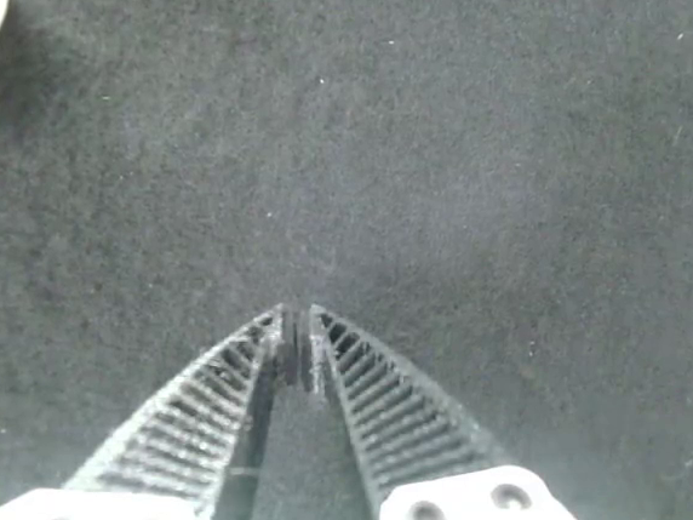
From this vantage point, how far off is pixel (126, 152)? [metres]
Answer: Roughly 0.152 meters from the viewpoint.
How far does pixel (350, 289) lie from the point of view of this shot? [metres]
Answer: Approximately 0.164 meters.
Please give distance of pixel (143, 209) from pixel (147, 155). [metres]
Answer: Estimated: 0.015 meters.
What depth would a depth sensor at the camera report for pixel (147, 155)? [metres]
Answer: Estimated at 0.153 meters.
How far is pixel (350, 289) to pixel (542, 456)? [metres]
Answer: Roughly 0.081 meters in a straight line.
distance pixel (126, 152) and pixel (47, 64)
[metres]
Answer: It comes to 0.031 meters.
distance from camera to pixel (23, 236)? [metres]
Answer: Somewhere near 0.148 meters.
